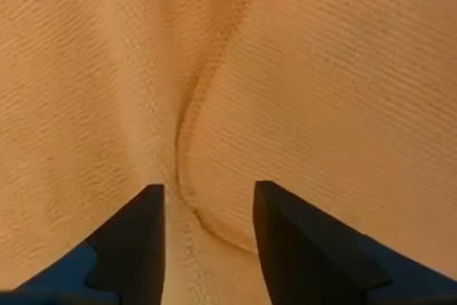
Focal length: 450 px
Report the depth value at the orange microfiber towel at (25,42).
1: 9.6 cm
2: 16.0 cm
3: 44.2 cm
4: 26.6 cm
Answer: 2
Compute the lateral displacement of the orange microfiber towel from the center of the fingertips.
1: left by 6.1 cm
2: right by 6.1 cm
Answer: 1
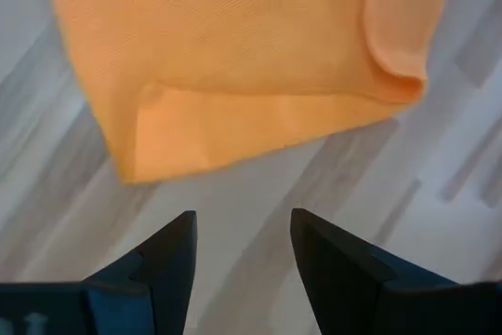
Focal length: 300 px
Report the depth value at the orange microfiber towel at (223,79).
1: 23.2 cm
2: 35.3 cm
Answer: 1
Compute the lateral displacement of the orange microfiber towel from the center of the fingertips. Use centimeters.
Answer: Left by 0.4 cm
